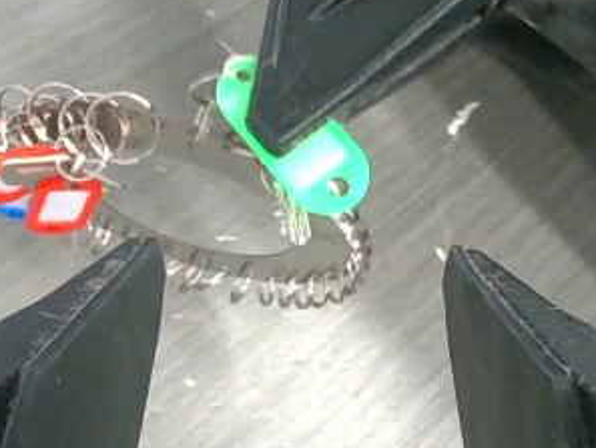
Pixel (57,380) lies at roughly four inches from the camera.
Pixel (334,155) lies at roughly eight inches from the camera.
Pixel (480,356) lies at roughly five inches from the camera.
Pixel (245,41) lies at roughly eighteen inches from the camera.
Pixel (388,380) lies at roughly seventeen inches from the camera.
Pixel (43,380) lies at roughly three inches from the camera.
